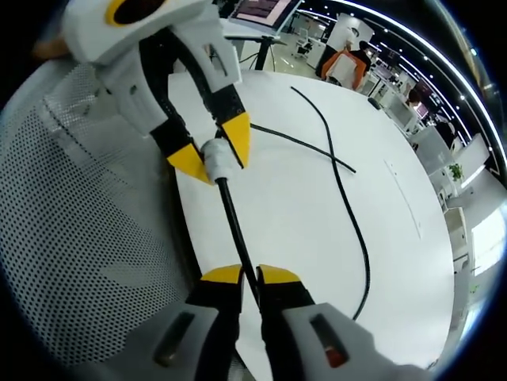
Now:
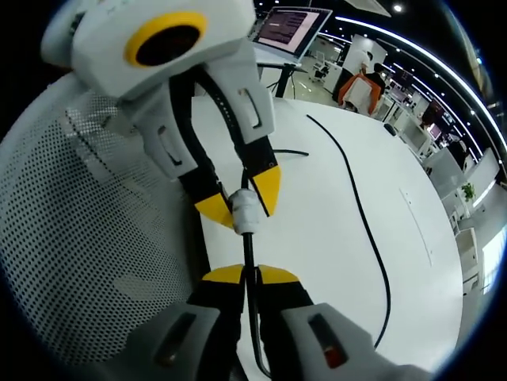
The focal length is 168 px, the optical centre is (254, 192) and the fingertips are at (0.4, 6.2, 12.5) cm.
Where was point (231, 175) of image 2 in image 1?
[205, 138]
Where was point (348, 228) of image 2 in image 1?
[327, 197]
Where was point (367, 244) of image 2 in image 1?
[345, 215]
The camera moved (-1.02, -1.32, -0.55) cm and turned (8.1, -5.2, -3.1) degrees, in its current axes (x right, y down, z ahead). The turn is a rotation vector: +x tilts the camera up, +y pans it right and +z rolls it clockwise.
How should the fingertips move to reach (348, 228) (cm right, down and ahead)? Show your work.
In image 1: (327, 197)
Lens distortion: too large to triangulate
Depth ≈ 27.4 cm
Right of the camera ≈ 17.7 cm
Down from the camera ≈ 6.8 cm
Offset = (right, down, depth) - fingertips = (17.7, 6.8, 27.4) - (0.4, 6.2, 12.5) = (17.3, 0.6, 14.9) cm
Between the fingers? no
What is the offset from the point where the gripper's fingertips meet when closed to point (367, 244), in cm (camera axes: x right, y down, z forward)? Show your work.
In image 1: (345, 215)
Lens distortion: too large to triangulate
Depth ≈ 26.2 cm
Right of the camera ≈ 22.2 cm
Down from the camera ≈ 10.2 cm
Offset = (right, down, depth) - fingertips = (22.2, 10.2, 26.2) - (0.4, 6.2, 12.5) = (21.8, 4.0, 13.7) cm
Between the fingers? no
